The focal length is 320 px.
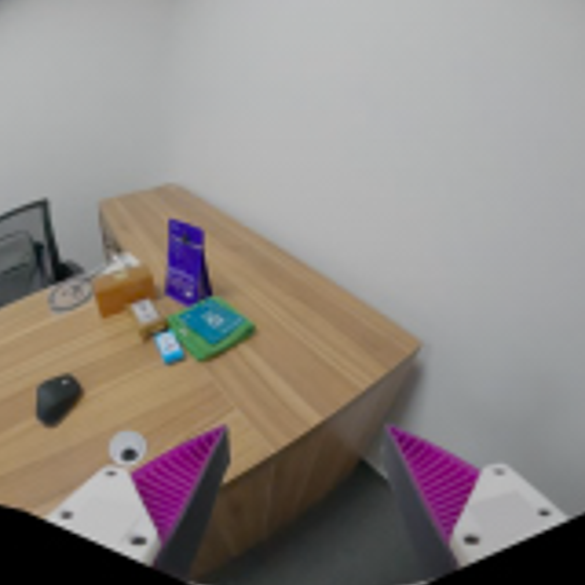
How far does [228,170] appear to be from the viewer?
1269 mm

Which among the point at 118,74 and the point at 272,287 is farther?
the point at 118,74

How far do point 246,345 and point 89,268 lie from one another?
174.2 centimetres

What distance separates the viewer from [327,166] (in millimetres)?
894

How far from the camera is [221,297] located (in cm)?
80.3

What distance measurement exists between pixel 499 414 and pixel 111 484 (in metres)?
0.91

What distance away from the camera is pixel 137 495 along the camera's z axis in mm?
81

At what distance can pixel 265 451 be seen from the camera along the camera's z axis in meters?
0.46

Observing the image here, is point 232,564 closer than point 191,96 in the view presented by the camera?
Yes

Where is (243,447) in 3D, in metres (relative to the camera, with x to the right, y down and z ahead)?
(-0.081, 0.246, 0.465)

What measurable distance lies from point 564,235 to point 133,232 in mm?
1325

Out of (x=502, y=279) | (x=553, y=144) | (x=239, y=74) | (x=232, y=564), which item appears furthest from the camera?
(x=239, y=74)

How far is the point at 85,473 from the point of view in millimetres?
363

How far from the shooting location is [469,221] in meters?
0.64

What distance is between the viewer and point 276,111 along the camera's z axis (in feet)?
3.18

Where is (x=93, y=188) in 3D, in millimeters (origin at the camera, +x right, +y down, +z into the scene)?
(-1229, -659, 1610)

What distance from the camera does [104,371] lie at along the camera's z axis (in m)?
0.55

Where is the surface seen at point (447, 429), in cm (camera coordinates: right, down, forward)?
(47.4, 41.5, 83.1)

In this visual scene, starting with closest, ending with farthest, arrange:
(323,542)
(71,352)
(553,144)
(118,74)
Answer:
(553,144) → (71,352) → (323,542) → (118,74)

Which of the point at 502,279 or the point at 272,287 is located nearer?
the point at 502,279

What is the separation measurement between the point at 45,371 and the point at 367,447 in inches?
43.16

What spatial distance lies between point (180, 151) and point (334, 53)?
109.8cm

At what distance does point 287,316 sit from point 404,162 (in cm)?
47.9
